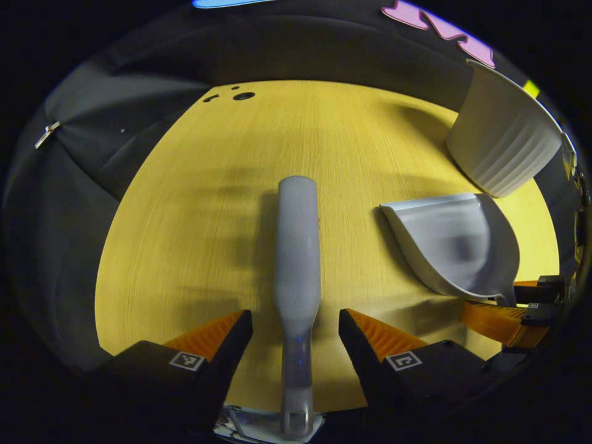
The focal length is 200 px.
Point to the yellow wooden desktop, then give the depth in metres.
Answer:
(197,234), 0.205 metres

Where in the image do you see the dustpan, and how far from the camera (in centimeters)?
(450, 246), 19.1 centimeters

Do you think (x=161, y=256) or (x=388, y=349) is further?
(x=161, y=256)

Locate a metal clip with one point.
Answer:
(47,134)

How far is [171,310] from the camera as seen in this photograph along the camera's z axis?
6.40 inches

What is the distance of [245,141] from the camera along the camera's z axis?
27.9cm

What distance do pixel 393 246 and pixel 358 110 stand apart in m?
0.316

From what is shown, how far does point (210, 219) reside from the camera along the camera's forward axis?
0.703 ft

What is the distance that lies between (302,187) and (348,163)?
0.120 metres

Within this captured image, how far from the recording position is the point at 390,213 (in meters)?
0.204

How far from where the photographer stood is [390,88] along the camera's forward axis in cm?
39.4

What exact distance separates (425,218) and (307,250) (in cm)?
16.7

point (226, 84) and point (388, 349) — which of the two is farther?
point (226, 84)

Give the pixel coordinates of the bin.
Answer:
(502, 142)

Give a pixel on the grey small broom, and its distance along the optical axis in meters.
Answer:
[296, 246], 0.146 meters

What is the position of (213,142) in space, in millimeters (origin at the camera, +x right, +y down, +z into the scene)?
(-137, -151, 282)

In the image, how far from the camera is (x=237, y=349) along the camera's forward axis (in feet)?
0.308

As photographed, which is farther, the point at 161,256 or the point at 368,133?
the point at 368,133

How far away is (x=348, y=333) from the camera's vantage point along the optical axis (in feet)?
0.353

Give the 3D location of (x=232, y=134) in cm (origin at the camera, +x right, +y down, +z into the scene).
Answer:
(-10.7, -16.7, 28.9)

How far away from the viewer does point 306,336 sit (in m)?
0.114

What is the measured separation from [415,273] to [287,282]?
14.4cm
